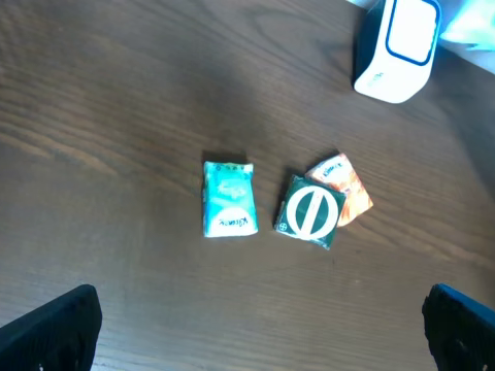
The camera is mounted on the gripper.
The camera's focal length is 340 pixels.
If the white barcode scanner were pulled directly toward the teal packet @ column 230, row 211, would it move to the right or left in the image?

left

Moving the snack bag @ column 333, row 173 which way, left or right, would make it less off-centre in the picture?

left

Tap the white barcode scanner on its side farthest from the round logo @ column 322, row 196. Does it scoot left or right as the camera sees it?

left

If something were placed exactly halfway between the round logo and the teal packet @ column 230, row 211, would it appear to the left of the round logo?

yes

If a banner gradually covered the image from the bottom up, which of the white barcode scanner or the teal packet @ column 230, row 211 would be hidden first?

the teal packet

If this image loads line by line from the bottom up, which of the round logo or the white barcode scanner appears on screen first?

the round logo

